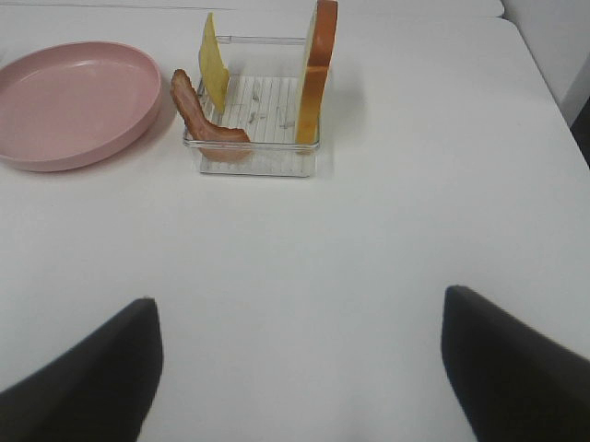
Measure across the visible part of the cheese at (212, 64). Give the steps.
Physical size ≈ 8.8 cm
Edges: (203, 31), (224, 109)
Size in pixels = √((224 - 203)² + (109 - 31)²) = 81 px
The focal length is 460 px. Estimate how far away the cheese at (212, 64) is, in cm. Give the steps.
Distance from the camera = focal length · physical size / size in pixels = 460 · 8.8 / 81 = 50.0 cm
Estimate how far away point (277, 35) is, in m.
0.644
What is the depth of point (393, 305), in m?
0.382
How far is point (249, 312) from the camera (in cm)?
37.8
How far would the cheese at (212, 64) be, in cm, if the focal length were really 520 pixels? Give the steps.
Distance from the camera = focal length · physical size / size in pixels = 520 · 8.8 / 81 = 56.5 cm
